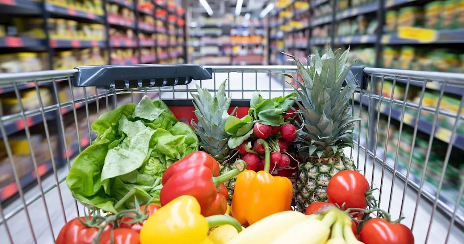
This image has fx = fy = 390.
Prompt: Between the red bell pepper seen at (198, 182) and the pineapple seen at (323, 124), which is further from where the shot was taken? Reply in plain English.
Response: For the pineapple seen at (323, 124) versus the red bell pepper seen at (198, 182), the deeper object is the pineapple.

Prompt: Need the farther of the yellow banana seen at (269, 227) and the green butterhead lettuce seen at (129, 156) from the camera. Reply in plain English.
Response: In this photo, of the yellow banana seen at (269, 227) and the green butterhead lettuce seen at (129, 156), the more distant one is the green butterhead lettuce.

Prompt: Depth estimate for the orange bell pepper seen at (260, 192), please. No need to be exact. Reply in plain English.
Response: By my estimate, the orange bell pepper seen at (260, 192) is 59 cm from the camera.

